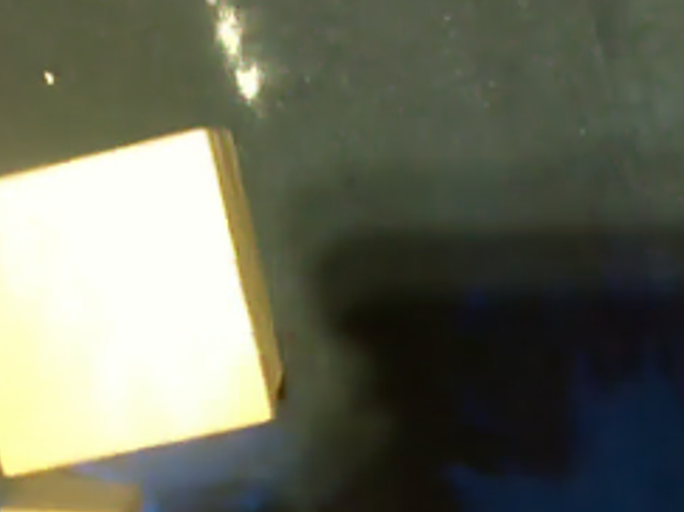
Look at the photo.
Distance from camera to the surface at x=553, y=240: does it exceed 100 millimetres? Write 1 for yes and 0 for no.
1

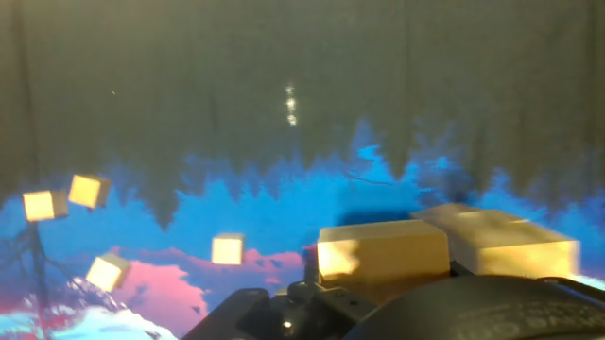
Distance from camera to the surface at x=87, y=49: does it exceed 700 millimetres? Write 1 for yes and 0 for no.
0

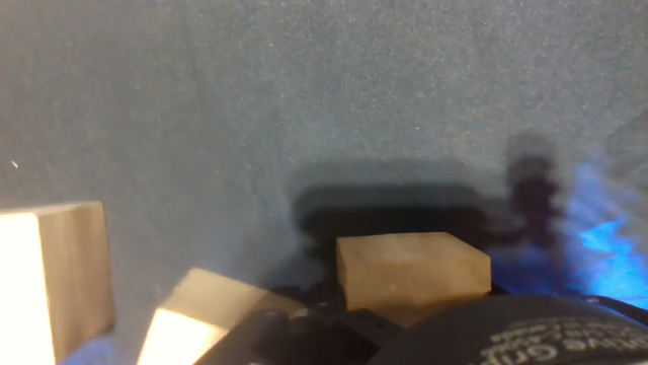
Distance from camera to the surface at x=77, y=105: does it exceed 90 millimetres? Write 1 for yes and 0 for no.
1

